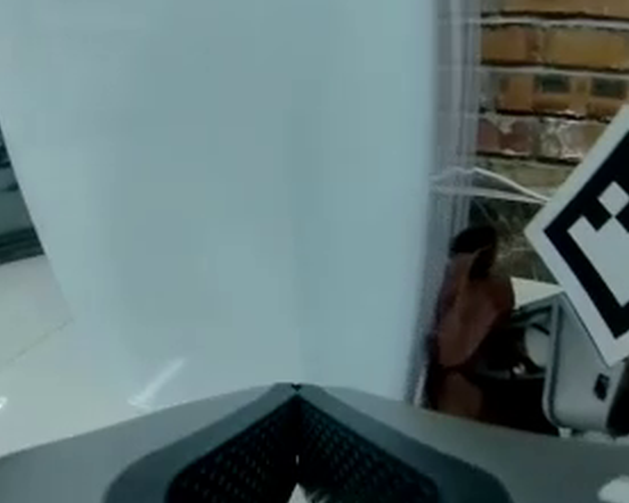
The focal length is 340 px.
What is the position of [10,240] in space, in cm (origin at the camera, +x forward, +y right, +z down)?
(61.9, -69.1, -1.2)

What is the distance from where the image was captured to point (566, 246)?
0.374 feet

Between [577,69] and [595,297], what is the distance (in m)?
0.40

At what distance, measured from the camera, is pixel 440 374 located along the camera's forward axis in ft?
0.67

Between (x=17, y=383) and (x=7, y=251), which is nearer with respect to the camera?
(x=17, y=383)

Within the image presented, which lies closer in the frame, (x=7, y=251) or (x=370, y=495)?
(x=370, y=495)

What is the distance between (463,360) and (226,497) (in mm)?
152

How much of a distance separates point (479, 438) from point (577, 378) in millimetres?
69

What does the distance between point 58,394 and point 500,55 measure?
2.259 ft

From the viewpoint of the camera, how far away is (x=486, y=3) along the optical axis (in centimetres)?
34.0

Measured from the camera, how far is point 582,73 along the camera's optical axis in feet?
1.08

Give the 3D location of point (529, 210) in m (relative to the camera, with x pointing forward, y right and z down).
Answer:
(0.428, 0.293, -0.051)

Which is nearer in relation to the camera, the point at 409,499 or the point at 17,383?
the point at 409,499

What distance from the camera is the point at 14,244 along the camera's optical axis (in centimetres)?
61.9

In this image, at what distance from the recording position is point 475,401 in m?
0.19

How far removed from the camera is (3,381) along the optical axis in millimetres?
348

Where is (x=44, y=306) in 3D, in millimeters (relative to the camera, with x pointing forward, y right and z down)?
(489, -457, 103)

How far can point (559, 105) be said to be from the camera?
0.36m

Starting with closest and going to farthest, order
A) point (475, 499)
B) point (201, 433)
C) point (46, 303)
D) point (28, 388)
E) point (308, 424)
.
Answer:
1. point (475, 499)
2. point (201, 433)
3. point (308, 424)
4. point (28, 388)
5. point (46, 303)

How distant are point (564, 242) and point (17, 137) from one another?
12.85 inches

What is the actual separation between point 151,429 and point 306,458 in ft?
0.17

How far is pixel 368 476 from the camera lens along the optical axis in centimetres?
7.8

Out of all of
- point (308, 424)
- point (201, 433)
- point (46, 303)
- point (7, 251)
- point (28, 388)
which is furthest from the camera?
point (7, 251)
